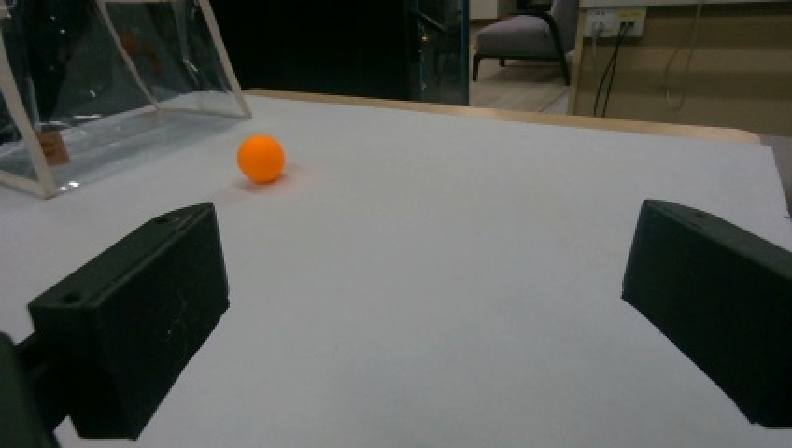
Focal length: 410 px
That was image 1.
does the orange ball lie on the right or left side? left
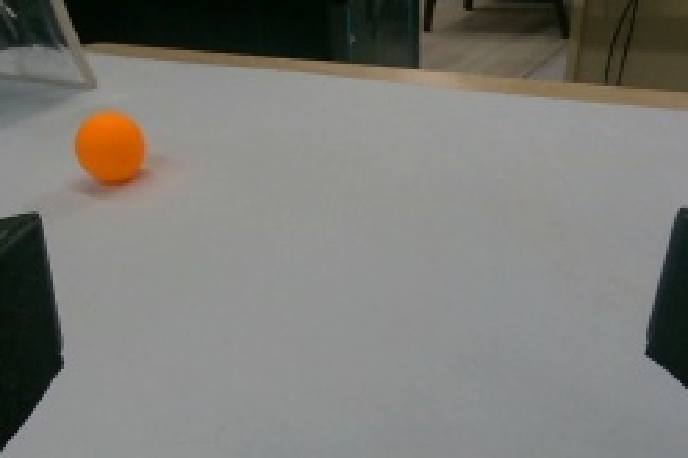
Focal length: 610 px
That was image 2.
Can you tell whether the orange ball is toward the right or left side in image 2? left
